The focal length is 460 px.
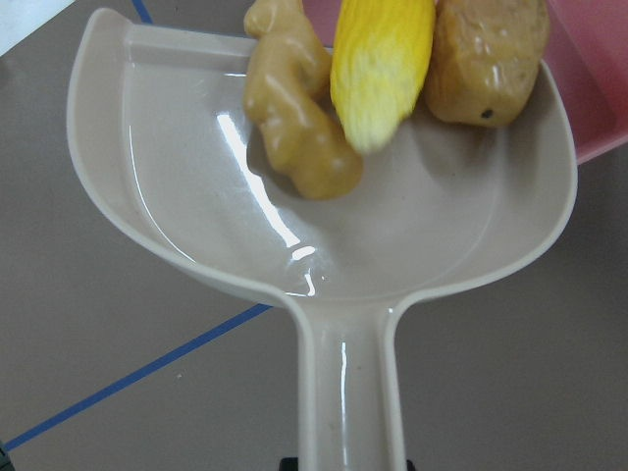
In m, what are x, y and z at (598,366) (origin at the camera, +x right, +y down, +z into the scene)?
(0.251, 0.114, 0.402)

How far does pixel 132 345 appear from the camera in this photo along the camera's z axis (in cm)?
49.0

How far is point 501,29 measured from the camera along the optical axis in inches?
7.55

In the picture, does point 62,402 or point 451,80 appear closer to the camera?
point 451,80

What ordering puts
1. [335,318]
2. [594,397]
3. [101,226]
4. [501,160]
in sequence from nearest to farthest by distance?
[335,318], [501,160], [594,397], [101,226]

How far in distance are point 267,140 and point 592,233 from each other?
332 mm

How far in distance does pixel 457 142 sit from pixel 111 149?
6.21 inches

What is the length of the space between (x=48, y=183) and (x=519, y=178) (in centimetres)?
48.1

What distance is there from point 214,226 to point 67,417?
0.441 metres

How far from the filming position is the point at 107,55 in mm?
198

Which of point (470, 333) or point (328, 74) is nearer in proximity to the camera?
point (328, 74)

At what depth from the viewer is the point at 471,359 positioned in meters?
0.424

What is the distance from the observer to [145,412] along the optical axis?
1.614 ft

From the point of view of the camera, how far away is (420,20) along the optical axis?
189mm

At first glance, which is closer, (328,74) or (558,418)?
(328,74)

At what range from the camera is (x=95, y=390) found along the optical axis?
502 mm

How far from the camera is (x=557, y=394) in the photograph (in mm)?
410

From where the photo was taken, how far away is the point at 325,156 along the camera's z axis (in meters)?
0.194

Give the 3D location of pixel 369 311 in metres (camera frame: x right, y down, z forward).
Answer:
(0.017, 0.022, 0.139)

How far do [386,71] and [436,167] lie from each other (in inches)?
2.21

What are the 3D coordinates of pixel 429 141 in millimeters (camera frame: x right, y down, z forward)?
(55, -47, 220)

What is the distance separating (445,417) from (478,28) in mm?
356

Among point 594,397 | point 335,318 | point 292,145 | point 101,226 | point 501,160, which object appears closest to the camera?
point 335,318
